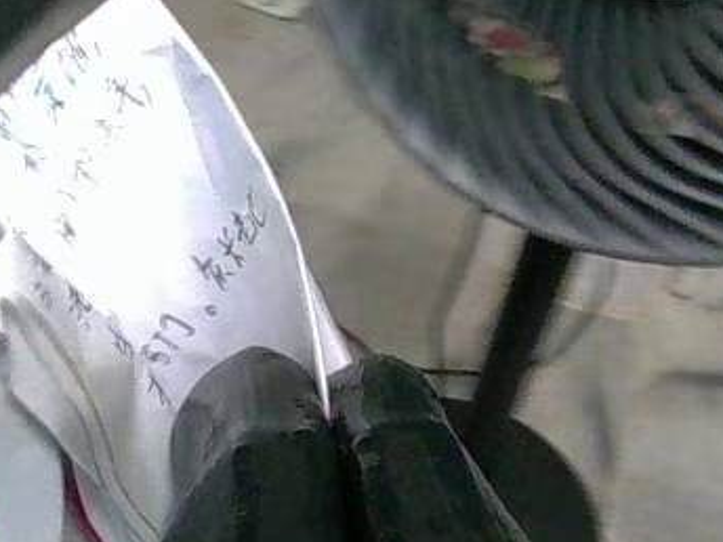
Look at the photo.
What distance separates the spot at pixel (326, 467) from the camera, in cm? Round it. About 7 centimetres
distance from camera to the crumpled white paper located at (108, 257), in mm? About 119 millimetres
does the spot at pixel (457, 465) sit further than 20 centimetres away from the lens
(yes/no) No
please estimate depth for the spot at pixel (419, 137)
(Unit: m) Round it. About 0.34 metres
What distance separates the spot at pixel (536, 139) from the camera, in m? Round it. About 0.32 metres
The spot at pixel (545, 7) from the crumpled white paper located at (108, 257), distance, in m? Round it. About 0.22 metres
